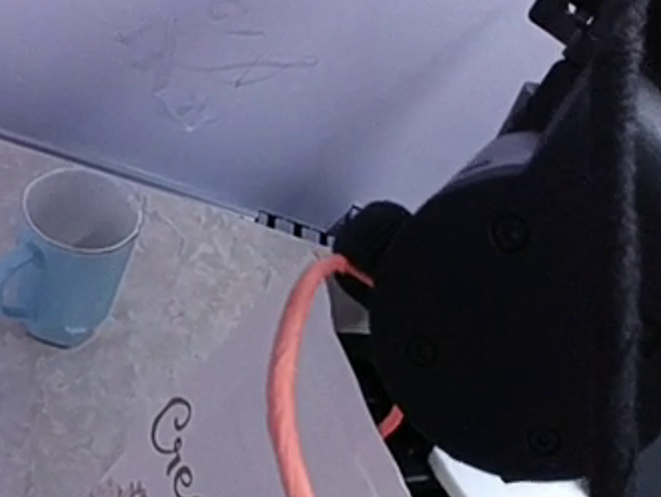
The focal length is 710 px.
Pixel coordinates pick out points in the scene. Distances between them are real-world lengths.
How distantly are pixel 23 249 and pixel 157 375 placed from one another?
0.498ft

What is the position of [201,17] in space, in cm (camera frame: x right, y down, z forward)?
(-12.3, -22.3, 65.0)

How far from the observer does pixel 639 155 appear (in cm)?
9.3

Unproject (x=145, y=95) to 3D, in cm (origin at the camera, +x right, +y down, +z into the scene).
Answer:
(-18.9, -15.9, 70.1)

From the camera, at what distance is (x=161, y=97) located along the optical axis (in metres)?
0.70

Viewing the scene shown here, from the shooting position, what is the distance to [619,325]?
0.288ft

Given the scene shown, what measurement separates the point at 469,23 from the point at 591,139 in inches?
23.94

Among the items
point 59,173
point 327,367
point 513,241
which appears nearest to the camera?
point 513,241

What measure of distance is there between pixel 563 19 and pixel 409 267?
0.297ft

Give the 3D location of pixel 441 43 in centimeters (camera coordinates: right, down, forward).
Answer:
(10.7, -20.2, 67.0)

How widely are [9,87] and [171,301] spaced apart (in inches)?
12.60

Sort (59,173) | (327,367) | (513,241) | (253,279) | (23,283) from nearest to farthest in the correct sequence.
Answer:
(513,241)
(327,367)
(23,283)
(59,173)
(253,279)

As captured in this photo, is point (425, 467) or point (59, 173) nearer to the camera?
point (425, 467)

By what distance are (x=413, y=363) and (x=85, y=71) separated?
657 millimetres

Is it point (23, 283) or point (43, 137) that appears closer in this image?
point (23, 283)

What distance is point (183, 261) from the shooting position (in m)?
0.61

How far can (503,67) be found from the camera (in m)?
0.69

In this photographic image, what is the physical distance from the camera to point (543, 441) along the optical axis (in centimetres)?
11.1

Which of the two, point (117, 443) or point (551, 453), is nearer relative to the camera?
point (551, 453)

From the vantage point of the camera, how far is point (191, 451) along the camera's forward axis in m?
0.22

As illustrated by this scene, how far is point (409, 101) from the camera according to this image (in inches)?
28.05

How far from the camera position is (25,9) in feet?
2.08

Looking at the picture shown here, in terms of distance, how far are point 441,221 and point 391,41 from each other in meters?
0.60
